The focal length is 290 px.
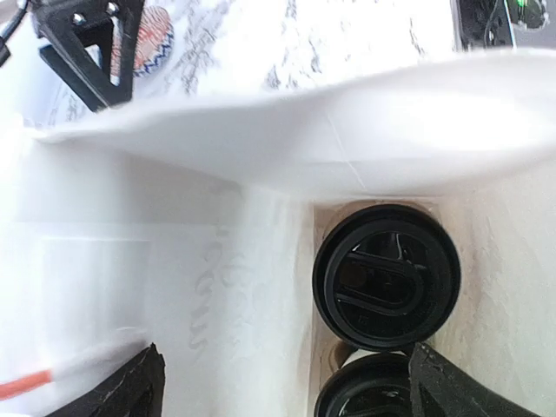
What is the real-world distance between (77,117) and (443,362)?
1.937ft

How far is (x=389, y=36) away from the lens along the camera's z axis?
286 mm

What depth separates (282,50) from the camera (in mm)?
321

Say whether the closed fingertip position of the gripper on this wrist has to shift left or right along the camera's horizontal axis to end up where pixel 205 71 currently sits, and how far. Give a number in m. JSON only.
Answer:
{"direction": "left", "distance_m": 0.104}

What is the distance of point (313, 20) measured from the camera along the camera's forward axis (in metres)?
0.313

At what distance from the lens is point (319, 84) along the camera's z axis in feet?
1.006

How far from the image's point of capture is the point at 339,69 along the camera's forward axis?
0.985 feet

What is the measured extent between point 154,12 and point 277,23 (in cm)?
18.7

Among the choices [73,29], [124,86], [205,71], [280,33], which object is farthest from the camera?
[205,71]

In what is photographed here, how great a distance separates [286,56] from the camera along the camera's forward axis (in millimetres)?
319

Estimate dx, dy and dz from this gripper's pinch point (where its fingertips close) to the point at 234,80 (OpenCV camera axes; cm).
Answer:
(-6.2, -21.9, 24.2)

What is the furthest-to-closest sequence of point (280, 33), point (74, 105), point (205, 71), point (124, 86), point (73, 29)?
1. point (74, 105)
2. point (205, 71)
3. point (280, 33)
4. point (124, 86)
5. point (73, 29)

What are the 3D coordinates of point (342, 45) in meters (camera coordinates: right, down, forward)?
(0.069, -0.198, 0.301)

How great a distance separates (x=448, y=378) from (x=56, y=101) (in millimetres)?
710

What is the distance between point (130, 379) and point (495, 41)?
435 millimetres

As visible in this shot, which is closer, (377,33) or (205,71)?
(377,33)

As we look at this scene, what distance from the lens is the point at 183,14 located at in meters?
0.373

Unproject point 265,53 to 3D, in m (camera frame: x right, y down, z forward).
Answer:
(-0.022, -0.200, 0.327)

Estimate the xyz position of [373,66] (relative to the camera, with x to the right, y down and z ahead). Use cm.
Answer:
(10.0, -16.6, 29.0)

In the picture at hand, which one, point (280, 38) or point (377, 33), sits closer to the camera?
point (377, 33)

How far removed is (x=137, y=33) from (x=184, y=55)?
25.8 centimetres

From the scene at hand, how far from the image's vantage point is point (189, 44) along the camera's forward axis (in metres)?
0.361

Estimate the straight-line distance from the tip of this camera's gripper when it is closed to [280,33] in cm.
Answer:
36.5

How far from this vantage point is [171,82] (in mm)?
363

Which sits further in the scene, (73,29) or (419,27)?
(419,27)

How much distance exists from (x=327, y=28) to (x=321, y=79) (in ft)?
0.252
